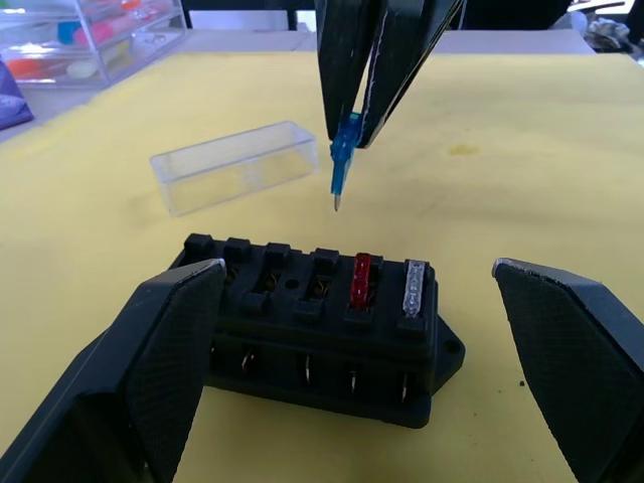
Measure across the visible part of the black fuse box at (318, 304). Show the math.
Physical size ≈ 5.0 cm
Edge pixels: (304, 405), (326, 249)
Size in the image = √((326 - 304)² + (405 - 249)²) = 158 px
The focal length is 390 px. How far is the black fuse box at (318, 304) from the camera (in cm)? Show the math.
Depth = focal length × physical size / size in the image = 390 × 5.0 / 158 = 12.3 cm
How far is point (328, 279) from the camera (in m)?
0.13
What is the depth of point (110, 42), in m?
0.47
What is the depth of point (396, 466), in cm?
10.8
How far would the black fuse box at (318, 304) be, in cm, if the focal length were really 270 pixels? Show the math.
Depth = focal length × physical size / size in the image = 270 × 5.0 / 158 = 8.5 cm
